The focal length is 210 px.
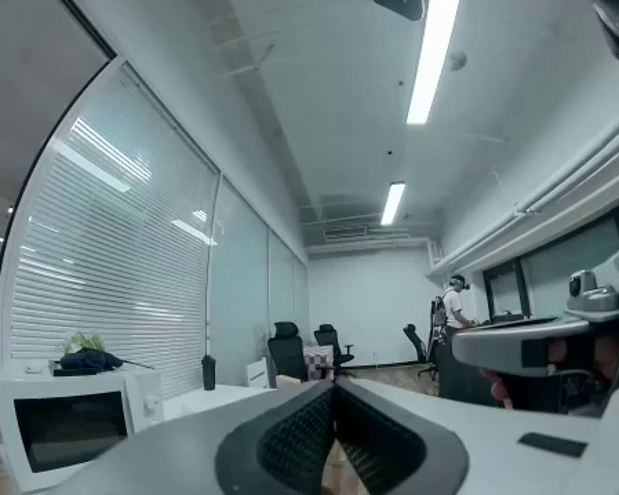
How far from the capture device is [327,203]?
12.696 ft

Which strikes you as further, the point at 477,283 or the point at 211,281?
the point at 477,283

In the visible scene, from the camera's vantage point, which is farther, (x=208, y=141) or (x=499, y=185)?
(x=499, y=185)

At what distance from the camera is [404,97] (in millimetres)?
1937

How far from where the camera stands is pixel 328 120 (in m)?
2.30

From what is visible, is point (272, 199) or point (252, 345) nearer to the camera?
point (252, 345)

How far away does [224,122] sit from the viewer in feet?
5.50

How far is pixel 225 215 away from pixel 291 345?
152.3 centimetres

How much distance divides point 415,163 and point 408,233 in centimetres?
183.9

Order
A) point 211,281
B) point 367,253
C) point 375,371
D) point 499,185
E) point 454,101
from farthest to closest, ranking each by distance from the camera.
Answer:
point 367,253 > point 375,371 > point 499,185 > point 454,101 > point 211,281

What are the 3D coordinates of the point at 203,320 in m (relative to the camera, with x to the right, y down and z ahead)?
(-0.708, 0.466, 1.250)

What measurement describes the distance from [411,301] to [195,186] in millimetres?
4429

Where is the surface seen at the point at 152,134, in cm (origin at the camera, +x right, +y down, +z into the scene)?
(-87.9, -64.9, 97.2)

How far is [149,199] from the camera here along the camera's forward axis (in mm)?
964

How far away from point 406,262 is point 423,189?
1.79 m

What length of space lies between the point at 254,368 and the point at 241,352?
0.22m

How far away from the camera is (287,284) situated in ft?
10.26

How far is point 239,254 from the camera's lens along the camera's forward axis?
6.053ft

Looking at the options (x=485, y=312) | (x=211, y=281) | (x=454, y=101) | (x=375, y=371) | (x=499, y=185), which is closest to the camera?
(x=211, y=281)

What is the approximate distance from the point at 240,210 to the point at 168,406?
1651mm

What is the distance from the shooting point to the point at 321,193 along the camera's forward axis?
11.850 ft

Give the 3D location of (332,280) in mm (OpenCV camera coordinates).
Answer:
(519, 736, 4547)

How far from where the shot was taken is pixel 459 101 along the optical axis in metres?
1.79
